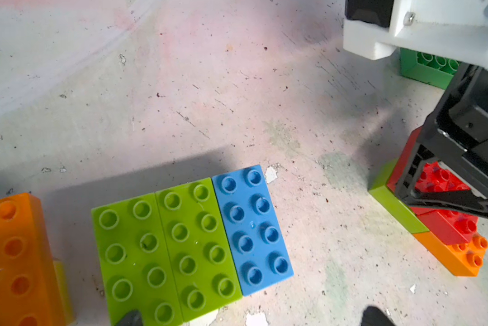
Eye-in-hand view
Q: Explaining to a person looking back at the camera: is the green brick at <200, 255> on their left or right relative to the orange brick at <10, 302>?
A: left
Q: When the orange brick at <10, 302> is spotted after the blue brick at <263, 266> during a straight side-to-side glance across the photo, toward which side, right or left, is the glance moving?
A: left
